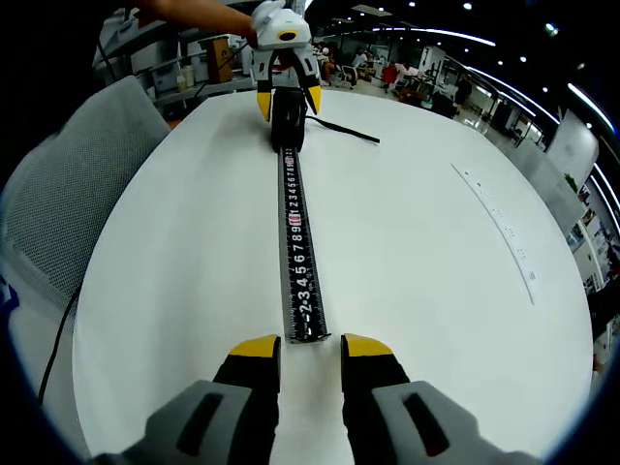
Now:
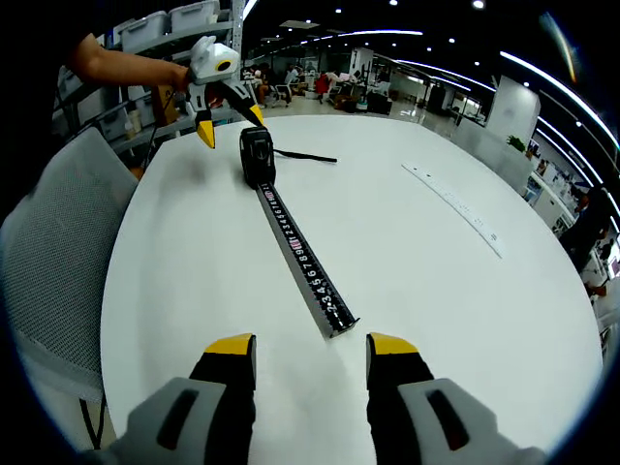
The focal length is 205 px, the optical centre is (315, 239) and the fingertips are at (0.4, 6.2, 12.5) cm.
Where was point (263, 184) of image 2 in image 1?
[287, 148]
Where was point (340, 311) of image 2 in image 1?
[313, 315]
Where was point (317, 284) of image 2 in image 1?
[300, 273]
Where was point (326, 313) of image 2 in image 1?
[296, 313]
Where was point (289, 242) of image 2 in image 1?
[287, 216]
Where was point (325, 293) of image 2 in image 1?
[306, 287]
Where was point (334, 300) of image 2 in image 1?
[312, 300]
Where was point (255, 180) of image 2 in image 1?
[279, 142]
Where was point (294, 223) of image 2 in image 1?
[302, 195]
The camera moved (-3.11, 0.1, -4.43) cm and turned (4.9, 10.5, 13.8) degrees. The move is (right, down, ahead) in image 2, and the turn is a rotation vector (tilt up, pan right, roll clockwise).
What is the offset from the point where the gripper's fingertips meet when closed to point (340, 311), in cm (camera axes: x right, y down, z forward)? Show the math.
Match in image 1: (313, 315)
Lens distortion: small
Without the rotation = (313, 315) rotated by (-4.9, -10.5, -13.8) degrees = (296, 339)
Parallax in x = 296 − 340 = -44 px
Pixels from centre = 296 − 315 = -19 px
Depth = (focal length × move right − pixels from centre × move ahead) / parallax = (205 × (-3.11) − (-19) × (-4.43)) / (-44) = (-637.55 − 84.17) / (-44) = -721.72 / (-44) = 16.4 cm
Right of the camera ≈ 2.0 cm
Down from the camera ≈ 6.0 cm
From the fingertips = (right, down, depth) − fingertips = (2.0, 6.0, 16.4) − (0.4, 6.2, 12.5) = (1.6, -0.2, 3.9) cm
Would closing now pinch that exact spot? no
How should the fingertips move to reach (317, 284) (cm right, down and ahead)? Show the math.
Match in image 1: (300, 273)
Lens distortion: small
Without the rotation = (300, 273) rotated by (-4.9, -10.5, -13.8) degrees = (272, 300)
Parallax in x = 272 − 317 = -45 px
Pixels from centre = 272 − 315 = -43 px
Depth = (focal length × move right − pixels from centre × move ahead) / parallax = (205 × (-3.11) − (-43) × (-4.43)) / (-45) = (-637.55 − 190.49) / (-45) = -828.04 / (-45) = 18.4 cm
Right of the camera = (x − centre x) × depth / focal length = (317 − 315) × 18.4 / 205 = 0.2 cm
Down from the camera = (y − centre y) × depth / focal length = (284 − 239) × 18.4 / 205 = 4.0 cm
From the fingertips = (right, down, depth) − fingertips = (0.2, 4.0, 18.4) − (0.4, 6.2, 12.5) = (-0.2, -2.2, 5.9) cm
Would closing now pinch that exact spot? no
